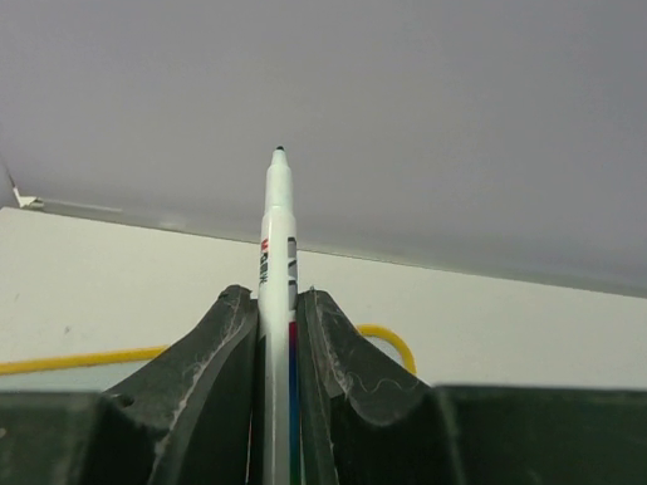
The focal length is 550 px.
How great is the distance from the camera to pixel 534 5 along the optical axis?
553mm

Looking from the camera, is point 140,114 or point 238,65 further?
point 140,114

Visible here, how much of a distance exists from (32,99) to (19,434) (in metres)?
0.91

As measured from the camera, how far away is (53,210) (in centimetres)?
90.9

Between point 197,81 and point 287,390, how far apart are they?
661mm

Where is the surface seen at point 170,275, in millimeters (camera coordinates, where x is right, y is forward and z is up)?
(-214, 749, -46)

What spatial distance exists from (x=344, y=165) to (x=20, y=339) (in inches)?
18.36

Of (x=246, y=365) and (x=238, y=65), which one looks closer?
(x=246, y=365)

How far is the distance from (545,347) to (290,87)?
0.43m

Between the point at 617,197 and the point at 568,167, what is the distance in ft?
0.23

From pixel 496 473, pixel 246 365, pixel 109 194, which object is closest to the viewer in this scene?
pixel 496 473

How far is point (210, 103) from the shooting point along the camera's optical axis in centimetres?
72.1

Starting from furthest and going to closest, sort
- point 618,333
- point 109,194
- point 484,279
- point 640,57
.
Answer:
point 109,194 → point 484,279 → point 618,333 → point 640,57

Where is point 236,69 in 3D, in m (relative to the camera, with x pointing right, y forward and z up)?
(-0.110, 0.682, 0.219)

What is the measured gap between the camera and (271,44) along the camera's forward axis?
0.65 m

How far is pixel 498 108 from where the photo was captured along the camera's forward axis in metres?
0.63

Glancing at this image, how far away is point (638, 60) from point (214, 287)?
0.55 m

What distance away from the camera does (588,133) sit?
618 millimetres

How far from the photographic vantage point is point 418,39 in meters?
0.60

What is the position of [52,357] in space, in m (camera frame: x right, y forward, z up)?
(-0.323, 0.628, -0.137)

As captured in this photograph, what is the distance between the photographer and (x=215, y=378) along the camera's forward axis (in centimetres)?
8.1

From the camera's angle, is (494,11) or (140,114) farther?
(140,114)

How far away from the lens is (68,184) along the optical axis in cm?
89.1
